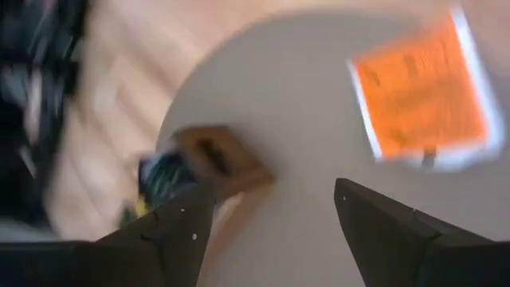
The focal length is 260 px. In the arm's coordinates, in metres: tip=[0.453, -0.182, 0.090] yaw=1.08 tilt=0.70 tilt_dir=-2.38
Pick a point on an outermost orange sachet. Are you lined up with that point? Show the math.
Outermost orange sachet: at (424, 108)
Going straight down, the gripper lands at: (350, 155)
Error right in the picture: about 0.042 m
Error up in the picture: about 0.034 m
Picture right, in the arm's axes = (cos(yaw), sin(yaw)) = (cos(1.08), sin(1.08)) = (0.471, 0.882)
Picture up, in the arm's axes = (-sin(yaw), cos(yaw)) = (-0.882, 0.471)
Move = error right * picture right + error up * picture up = 0.042 * (0.471, 0.882) + 0.034 * (-0.882, 0.471) = (-0.010, 0.053) m
Target = tip + move = (0.453, -0.182) + (-0.010, 0.053) = (0.443, -0.129) m
Distance to move = sqrt((-0.010)^2 + 0.053^2) = 0.054 m
Lined up (within 0.02 m)? 0.054 >= 0.02, so no
